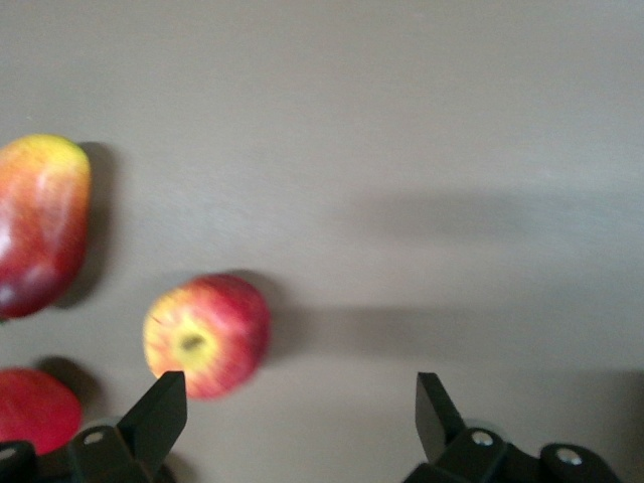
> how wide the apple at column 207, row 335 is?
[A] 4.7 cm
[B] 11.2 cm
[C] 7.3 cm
C
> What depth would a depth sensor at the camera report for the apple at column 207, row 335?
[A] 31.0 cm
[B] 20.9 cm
B
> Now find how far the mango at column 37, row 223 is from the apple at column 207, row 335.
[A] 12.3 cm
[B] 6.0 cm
A
